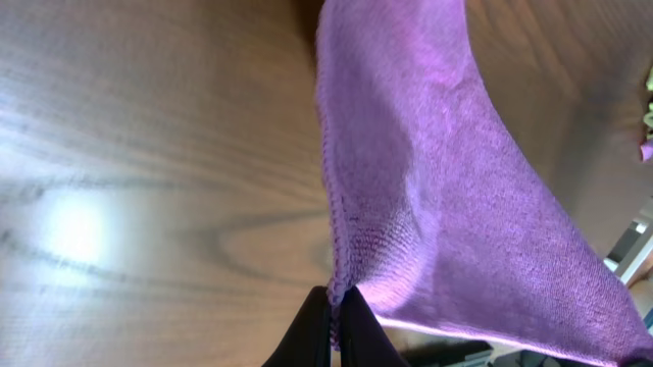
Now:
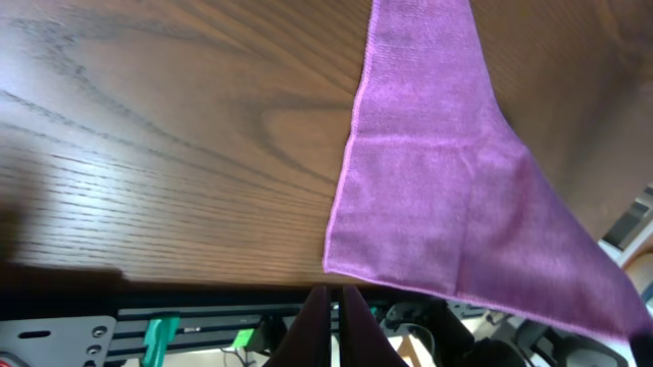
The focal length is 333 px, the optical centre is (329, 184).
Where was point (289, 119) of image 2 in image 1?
[248, 237]
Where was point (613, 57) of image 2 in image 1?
[588, 118]
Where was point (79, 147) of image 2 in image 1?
[10, 306]
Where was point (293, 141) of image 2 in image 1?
[255, 255]
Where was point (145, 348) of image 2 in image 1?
out of view
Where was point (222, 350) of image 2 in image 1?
out of view
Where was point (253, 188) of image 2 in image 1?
[216, 305]
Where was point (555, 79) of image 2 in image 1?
[531, 147]
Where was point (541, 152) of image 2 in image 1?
hidden
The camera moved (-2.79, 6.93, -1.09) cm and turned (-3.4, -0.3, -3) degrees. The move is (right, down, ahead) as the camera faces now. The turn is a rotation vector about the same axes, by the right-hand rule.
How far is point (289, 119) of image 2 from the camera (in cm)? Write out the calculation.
Match in image 1: (248, 237)
Lens distortion: small
Corrected for the turn = (248, 237) rotated by (3.4, 0.3, 3) degrees = (248, 213)
Parallax in y = 213 - 119 = 94 px
Pixels from centre = 213 - 184 = 29 px
Depth = (focal length · move down - pixels from centre · move ahead) / parallax = (333 · 6.93 - 29 · (-1.09)) / 94 = (2307.69 - (-31.61)) / 94 = 2339.3 / 94 = 24.9 cm
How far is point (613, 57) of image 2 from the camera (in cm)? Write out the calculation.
Match in image 1: (588, 118)
Lens distortion: small
Corrected for the turn = (588, 118) rotated by (3.4, 0.3, 3) degrees = (598, 111)
Parallax in y = 111 - 57 = 54 px
Pixels from centre = 111 - 184 = -73 px
Depth = (focal length · move down - pixels from centre · move ahead) / parallax = (333 · 6.93 - (-73) · (-1.09)) / 54 = (2307.69 - 79.57) / 54 = 2228.12 / 54 = 41.3 cm
